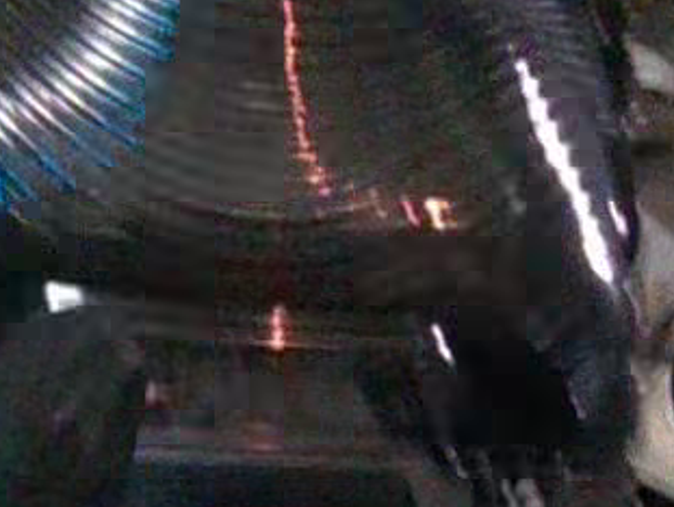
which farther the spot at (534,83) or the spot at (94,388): the spot at (534,83)
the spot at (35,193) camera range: 441 mm
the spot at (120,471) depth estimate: 85 mm
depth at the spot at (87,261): 453 mm
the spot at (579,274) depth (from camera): 494 mm
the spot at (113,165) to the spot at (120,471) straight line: 394 mm
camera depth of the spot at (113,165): 461 mm
